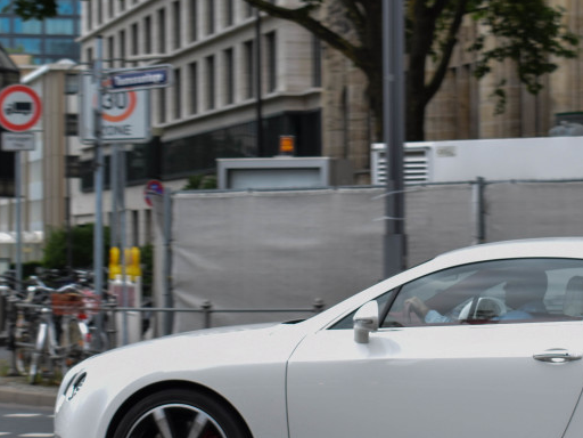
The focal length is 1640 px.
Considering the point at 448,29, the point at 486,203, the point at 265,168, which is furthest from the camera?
the point at 448,29

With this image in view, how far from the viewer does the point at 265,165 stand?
80.1ft

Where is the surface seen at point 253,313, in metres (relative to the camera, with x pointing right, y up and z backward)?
(-0.38, -0.96, -16.73)

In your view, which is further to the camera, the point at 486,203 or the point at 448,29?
the point at 448,29

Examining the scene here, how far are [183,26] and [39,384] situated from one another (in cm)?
6150

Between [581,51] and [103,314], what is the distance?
24.2 metres

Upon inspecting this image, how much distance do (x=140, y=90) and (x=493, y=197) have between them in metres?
3.80

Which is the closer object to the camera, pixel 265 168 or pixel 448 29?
pixel 265 168

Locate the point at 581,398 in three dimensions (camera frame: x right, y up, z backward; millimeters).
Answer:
(1312, -813, -7348)

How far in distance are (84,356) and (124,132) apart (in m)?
2.77

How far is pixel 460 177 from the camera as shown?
19035mm

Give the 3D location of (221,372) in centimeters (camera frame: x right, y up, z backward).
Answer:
(-34, -74, -796)

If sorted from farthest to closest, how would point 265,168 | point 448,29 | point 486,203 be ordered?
point 448,29, point 265,168, point 486,203

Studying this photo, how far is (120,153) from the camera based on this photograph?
714 inches

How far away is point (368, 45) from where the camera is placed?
78.2 ft

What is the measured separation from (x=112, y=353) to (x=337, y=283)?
805cm

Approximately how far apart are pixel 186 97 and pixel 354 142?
83.6 feet

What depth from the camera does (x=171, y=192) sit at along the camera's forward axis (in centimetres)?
1677

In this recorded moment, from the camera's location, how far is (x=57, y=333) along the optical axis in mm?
18571

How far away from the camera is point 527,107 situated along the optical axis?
4364 centimetres

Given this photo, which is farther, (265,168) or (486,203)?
(265,168)

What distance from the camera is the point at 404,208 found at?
14740 millimetres

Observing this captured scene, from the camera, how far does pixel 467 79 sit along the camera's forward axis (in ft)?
160
